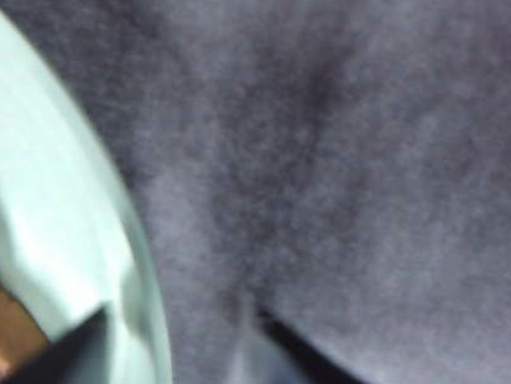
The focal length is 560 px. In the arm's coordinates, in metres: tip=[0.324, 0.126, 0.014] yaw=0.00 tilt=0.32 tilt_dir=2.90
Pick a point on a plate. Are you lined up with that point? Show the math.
Plate: at (46, 196)
Spot straight below the gripper: (181, 315)
Error right in the image ≈ -0.037 m
Error up in the image ≈ 0.026 m
Image right, in the arm's axes = (cos(yaw), sin(yaw)) = (cos(0.00), sin(0.00)) = (1.000, 0.000)
Image up, in the arm's axes = (-sin(yaw), cos(yaw)) = (0.000, 1.000)
Move = error right · image right + error up · image up = -0.037 · (1.000, 0.000) + 0.026 · (0.000, 1.000) = (-0.037, 0.026) m
New position = tip + move = (0.324, 0.126) + (-0.037, 0.026) = (0.287, 0.152) m
Distance to move = √((-0.037)² + 0.026²) = 0.045 m
Lined up (within 0.02 m)? 0.045 ≥ 0.02, so no
